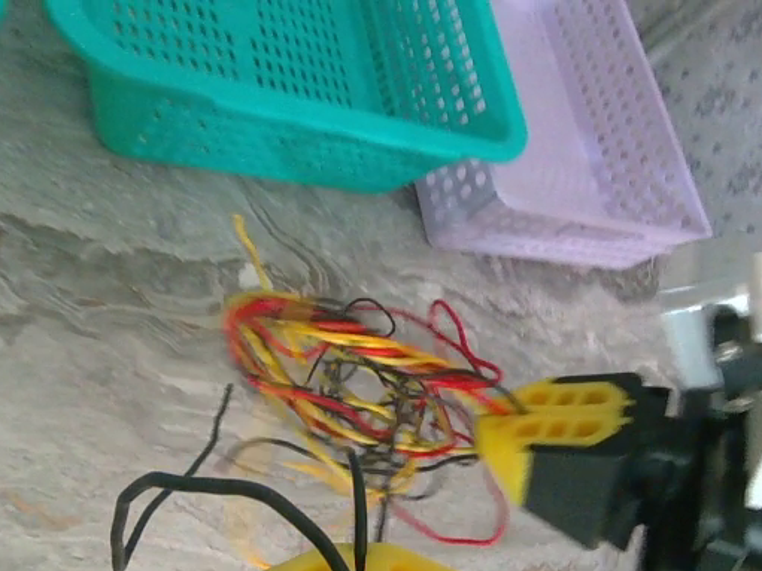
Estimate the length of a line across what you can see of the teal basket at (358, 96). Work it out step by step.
Physical size ≈ 24.1 cm
Edge pixels: (93, 96), (516, 96)
Size in the image = 516 - 93 = 423 px
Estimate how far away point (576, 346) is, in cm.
48.2
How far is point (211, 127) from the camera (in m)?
0.290
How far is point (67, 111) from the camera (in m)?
0.322
